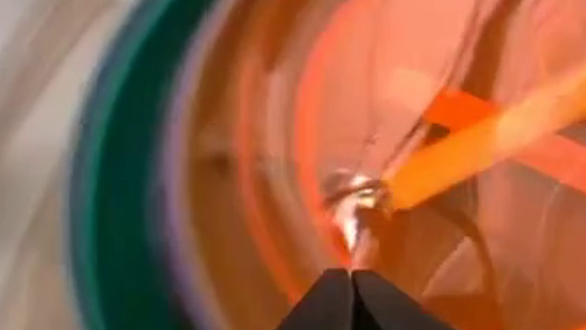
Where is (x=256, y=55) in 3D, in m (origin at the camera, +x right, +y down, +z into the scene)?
(-0.010, -0.031, 0.167)

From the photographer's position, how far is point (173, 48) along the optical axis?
19.5 cm

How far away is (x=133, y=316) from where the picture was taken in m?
0.183

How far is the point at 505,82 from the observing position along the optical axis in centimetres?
16.9

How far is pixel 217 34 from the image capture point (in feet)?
0.548

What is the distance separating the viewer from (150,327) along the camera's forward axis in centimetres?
18.3

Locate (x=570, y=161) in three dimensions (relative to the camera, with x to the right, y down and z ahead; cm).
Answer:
(8.1, -0.1, 16.5)

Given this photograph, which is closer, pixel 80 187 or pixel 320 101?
pixel 320 101

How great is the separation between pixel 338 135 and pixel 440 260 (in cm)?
4.6

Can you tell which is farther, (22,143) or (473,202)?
(22,143)

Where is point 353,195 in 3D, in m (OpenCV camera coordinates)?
(0.017, 0.009, 0.163)

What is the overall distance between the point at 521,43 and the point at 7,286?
0.682 ft

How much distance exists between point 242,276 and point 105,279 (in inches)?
2.17

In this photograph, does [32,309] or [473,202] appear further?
[32,309]

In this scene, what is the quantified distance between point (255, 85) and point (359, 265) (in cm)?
5.9

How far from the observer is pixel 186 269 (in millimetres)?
156

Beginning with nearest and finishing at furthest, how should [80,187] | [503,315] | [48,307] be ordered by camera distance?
[503,315]
[80,187]
[48,307]

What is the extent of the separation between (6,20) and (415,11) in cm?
17.1

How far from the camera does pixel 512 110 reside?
168 mm

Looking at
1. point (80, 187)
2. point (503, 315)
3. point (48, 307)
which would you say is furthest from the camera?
point (48, 307)

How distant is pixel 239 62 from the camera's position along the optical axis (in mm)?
166

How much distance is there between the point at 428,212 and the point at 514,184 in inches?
1.06

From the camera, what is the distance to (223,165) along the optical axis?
16.2 centimetres
